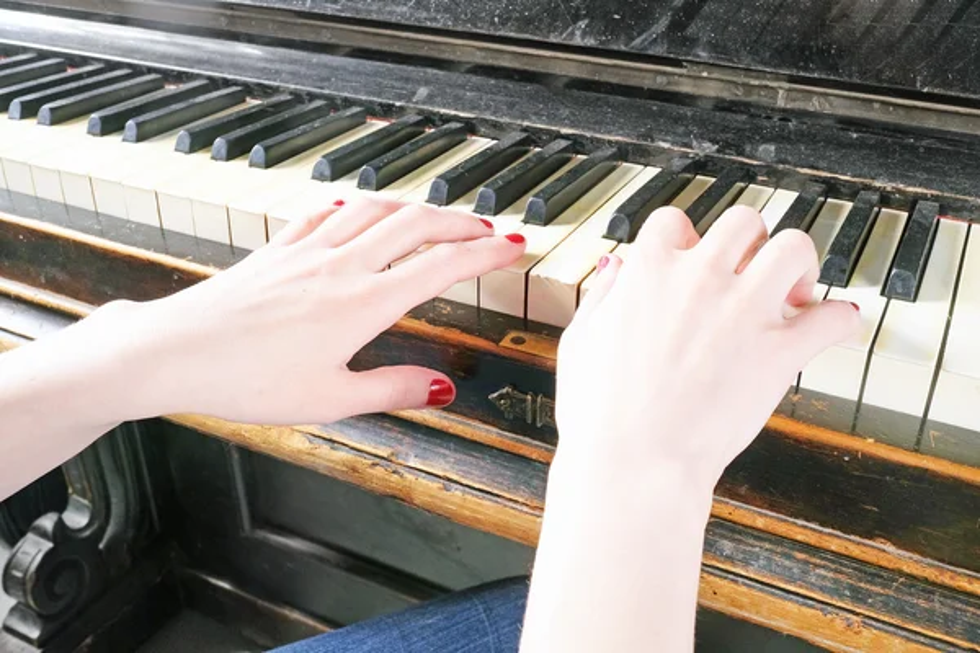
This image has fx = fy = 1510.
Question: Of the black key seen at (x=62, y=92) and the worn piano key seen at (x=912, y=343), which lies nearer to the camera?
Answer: the worn piano key

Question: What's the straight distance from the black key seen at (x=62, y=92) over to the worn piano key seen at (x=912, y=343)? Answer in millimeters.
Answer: about 646 millimetres

